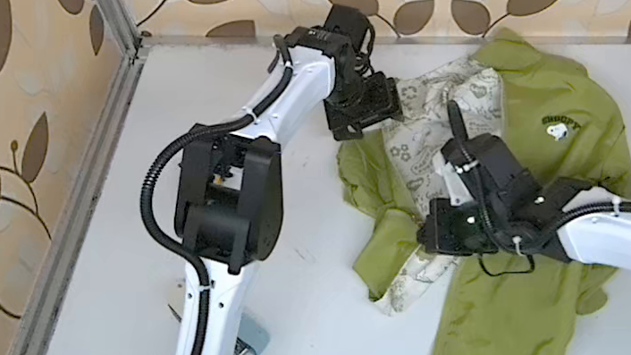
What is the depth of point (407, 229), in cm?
89.8
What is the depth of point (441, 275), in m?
0.94
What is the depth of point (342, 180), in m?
1.03
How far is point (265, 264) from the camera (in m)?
0.68
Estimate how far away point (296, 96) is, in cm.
71.5
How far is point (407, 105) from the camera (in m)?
1.12
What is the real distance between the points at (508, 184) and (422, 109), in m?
0.40
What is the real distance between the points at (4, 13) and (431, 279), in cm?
70.0
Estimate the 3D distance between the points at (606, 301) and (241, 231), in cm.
53.2
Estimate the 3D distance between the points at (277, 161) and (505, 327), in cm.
41.5
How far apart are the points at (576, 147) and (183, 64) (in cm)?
72.0
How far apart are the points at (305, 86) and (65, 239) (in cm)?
56.5
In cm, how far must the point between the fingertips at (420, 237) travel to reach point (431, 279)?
7.0
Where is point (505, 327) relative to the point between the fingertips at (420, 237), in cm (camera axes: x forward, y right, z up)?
-3.2, 11.1, -11.3
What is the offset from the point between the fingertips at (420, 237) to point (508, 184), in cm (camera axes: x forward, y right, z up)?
-18.5, 9.0, 9.4
